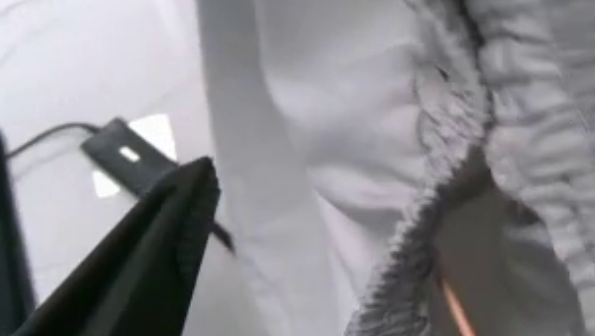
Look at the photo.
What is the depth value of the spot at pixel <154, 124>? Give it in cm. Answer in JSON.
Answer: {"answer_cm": 142}
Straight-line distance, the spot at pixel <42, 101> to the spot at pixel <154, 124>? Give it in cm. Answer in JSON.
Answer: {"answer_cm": 25}
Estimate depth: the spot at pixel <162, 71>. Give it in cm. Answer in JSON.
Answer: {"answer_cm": 149}
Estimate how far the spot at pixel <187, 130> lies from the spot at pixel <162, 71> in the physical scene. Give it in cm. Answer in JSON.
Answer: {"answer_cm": 18}
